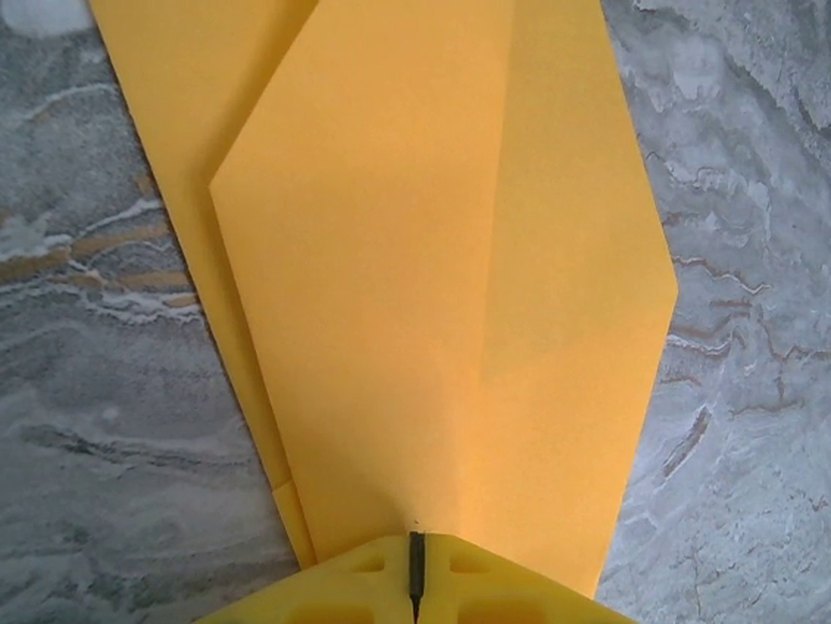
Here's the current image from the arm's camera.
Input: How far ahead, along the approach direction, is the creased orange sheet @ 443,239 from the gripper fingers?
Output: Around 2.5 cm forward.
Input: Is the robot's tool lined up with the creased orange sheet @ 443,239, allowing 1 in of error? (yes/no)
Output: no
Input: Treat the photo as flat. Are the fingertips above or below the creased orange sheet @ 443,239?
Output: The fingertips appear below the creased orange sheet @ 443,239 in the photo.
